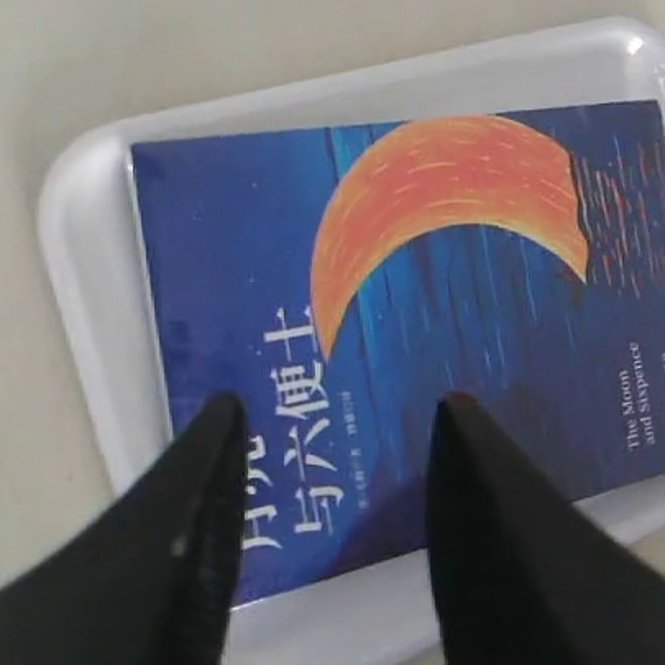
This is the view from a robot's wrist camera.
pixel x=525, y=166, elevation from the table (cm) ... 2
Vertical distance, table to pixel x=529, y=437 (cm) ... 2
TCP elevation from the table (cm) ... 15
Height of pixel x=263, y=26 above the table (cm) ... 0
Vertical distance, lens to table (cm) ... 27
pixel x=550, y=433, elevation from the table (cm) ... 2
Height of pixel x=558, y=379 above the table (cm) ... 2
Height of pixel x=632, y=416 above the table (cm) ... 2
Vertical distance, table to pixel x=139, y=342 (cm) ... 0
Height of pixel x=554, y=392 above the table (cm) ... 2
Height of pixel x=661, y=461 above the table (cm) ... 2
